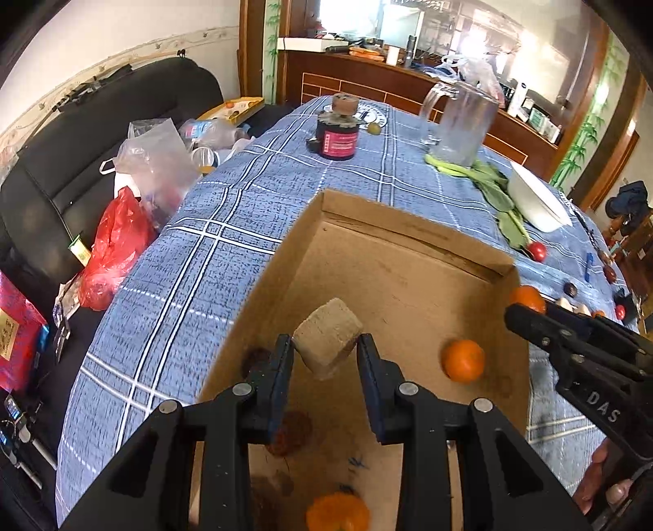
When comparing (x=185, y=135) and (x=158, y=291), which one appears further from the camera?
(x=185, y=135)

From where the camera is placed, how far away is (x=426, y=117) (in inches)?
11.64

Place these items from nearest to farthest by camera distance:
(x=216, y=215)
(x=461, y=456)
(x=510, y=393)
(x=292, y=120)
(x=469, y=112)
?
(x=461, y=456) < (x=510, y=393) < (x=216, y=215) < (x=469, y=112) < (x=292, y=120)

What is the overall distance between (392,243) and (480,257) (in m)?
0.089

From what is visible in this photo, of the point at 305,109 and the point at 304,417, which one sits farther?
the point at 305,109

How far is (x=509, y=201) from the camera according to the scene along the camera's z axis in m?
0.297

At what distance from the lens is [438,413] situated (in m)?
0.060

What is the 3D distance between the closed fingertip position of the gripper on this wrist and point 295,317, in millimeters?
56

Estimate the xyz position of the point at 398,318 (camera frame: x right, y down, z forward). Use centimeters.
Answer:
(5.8, 3.5, 19.0)

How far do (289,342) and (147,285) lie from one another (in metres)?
0.153

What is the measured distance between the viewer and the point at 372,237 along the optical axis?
234 millimetres

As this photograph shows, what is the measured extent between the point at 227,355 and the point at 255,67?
1.428 m

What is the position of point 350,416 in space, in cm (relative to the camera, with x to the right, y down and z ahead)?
(1.7, 9.2, 14.5)

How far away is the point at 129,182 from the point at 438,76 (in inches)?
41.16

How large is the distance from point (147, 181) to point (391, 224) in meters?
0.569

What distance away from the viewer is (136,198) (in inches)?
18.96

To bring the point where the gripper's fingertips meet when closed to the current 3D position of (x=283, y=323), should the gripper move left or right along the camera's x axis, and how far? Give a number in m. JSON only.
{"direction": "left", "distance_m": 0.031}

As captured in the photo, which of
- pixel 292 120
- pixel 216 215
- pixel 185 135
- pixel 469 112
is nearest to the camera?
pixel 216 215

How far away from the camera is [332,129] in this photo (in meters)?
0.279

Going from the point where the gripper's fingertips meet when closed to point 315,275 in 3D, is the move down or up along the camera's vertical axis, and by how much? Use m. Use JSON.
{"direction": "up", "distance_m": 0.034}

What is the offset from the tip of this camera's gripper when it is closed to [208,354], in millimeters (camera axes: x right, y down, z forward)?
(-83, 22, 28)

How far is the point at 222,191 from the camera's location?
0.242 m

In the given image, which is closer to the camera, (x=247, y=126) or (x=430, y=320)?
(x=430, y=320)

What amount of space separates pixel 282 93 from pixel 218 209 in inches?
43.31

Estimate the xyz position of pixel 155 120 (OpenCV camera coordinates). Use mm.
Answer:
(-492, -448, 498)

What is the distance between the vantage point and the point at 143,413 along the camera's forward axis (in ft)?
0.393

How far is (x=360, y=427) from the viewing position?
0.141 metres
